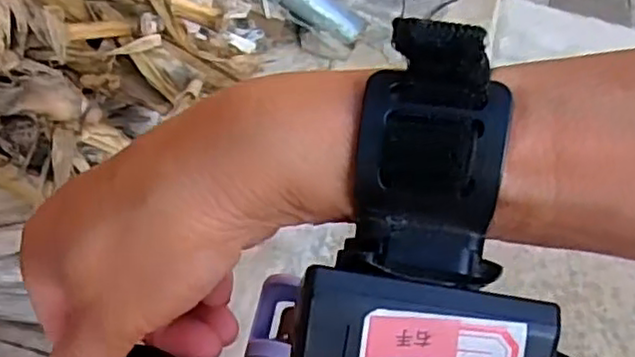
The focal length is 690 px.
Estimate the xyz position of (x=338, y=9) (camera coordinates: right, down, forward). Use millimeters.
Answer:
(53, -423, 1725)

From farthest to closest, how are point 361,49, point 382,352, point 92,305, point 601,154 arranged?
point 361,49
point 92,305
point 382,352
point 601,154

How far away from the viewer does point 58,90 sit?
0.674m

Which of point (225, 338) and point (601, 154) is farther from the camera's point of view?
point (225, 338)

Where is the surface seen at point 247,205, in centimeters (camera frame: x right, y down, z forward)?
(-1.9, 0.7, 18.3)

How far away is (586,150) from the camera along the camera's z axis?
6.30 inches

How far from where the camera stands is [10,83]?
619 mm

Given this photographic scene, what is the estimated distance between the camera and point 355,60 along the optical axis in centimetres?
180.3

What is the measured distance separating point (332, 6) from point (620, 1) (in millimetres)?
1008

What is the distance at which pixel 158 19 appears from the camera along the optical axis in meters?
0.656

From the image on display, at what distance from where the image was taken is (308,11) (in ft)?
5.626

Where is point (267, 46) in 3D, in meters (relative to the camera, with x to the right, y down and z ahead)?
(-0.128, -0.337, 1.758)

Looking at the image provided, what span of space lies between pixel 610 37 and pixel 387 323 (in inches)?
83.03

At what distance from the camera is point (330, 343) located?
0.591 feet

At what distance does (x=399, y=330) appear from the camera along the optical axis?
18.0 centimetres

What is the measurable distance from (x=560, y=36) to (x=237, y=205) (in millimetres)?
2081

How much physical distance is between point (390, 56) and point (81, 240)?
171.0 cm

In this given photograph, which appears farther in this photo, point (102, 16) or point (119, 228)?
point (102, 16)

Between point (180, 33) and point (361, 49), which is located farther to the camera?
point (361, 49)

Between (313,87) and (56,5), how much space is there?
0.585 m

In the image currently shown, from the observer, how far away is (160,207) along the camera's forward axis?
0.185m

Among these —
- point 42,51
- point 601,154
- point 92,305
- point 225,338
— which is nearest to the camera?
point 601,154
